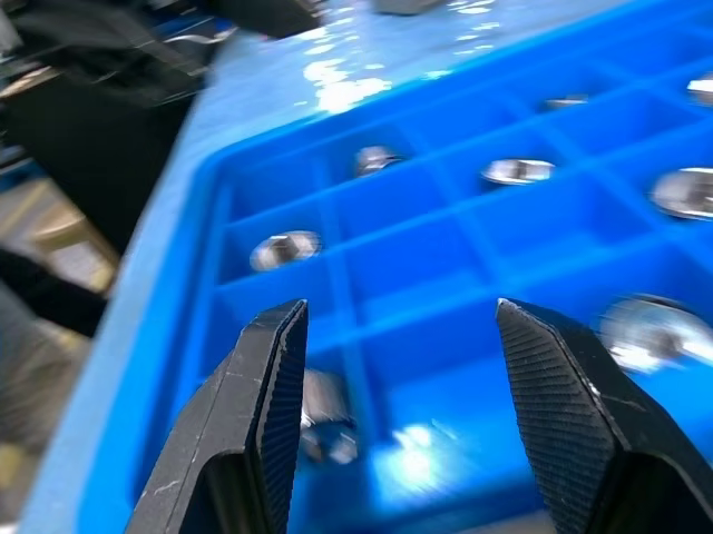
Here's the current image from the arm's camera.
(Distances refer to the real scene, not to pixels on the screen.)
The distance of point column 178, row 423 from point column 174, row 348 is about 9 centimetres.
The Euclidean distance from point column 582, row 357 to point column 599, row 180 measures 13 centimetres.
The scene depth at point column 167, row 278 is 17 centimetres.
